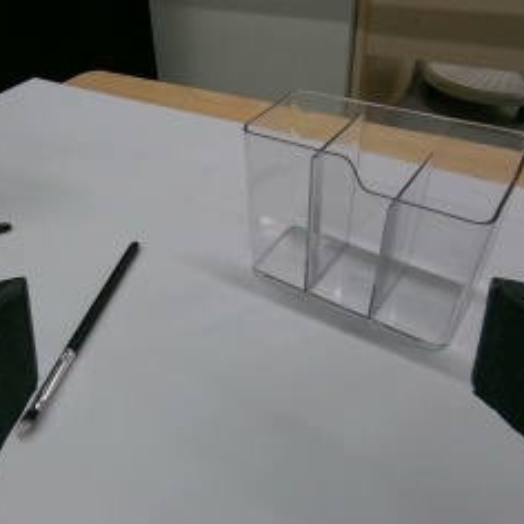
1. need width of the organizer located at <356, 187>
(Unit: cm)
about 12.4 centimeters
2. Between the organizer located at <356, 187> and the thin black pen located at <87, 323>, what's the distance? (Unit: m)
about 0.173 meters
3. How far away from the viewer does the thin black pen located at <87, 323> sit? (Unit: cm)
about 29.3 centimeters
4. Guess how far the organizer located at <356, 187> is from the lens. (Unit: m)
about 0.229 meters
